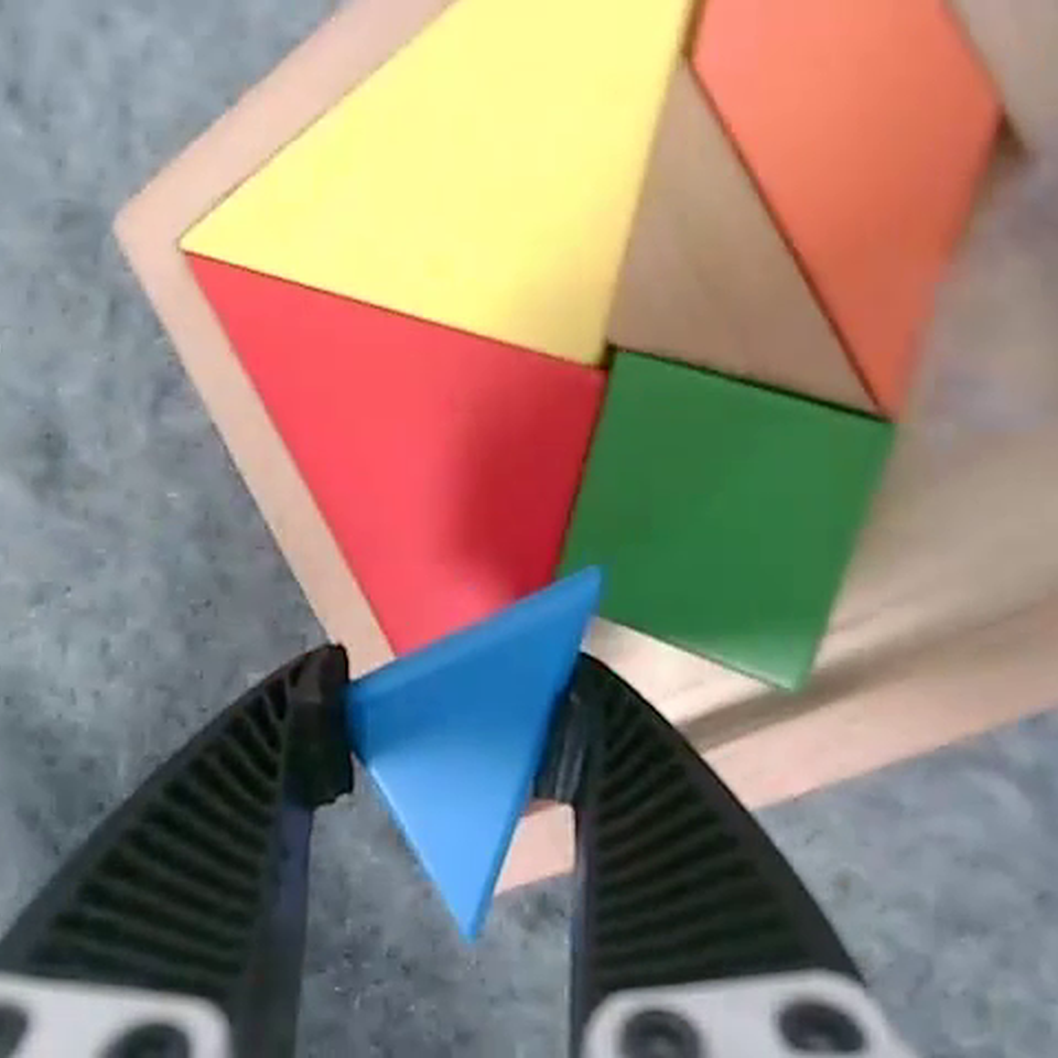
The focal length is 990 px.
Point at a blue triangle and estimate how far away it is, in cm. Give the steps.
Position in the image: (463, 761)
Edge pixels: (349, 691), (543, 757)
Apparent span = √((543 - 349)² + (757 - 691)²) = 205 px
Physical span ≈ 2.4 cm
Distance = focal length · physical span / apparent span = 990 · 2.4 / 205 = 11.6 cm
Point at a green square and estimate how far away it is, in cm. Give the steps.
Position in the image: (732, 505)
Edge pixels: (584, 479), (848, 558)
Apparent span = √((848 - 584)² + (558 - 479)²) = 276 px
Physical span ≈ 3.5 cm
Distance = focal length · physical span / apparent span = 990 · 3.5 / 276 = 12.6 cm
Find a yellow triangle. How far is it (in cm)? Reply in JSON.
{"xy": [479, 190], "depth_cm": 13.1}
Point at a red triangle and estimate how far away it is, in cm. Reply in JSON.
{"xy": [433, 452], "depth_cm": 14.2}
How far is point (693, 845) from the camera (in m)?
0.095
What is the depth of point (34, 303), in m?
0.173
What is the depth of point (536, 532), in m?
0.138
